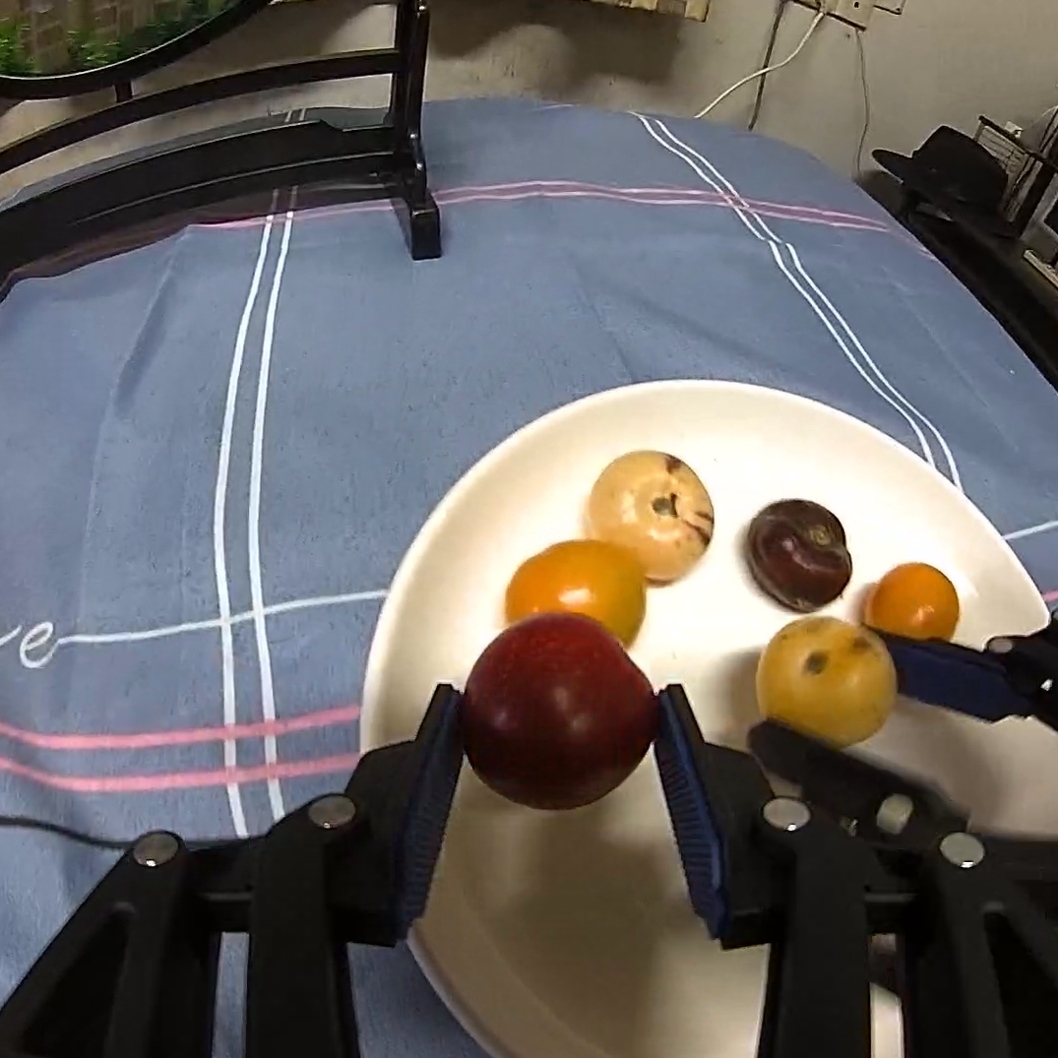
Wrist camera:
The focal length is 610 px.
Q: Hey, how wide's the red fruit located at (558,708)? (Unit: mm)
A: Approx. 35 millimeters.
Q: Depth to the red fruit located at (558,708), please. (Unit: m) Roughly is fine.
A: Approx. 0.10 meters.
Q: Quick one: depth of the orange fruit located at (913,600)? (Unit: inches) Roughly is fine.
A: Approx. 7 inches.
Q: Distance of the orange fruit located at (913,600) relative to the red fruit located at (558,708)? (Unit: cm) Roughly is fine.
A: Approx. 14 centimeters.
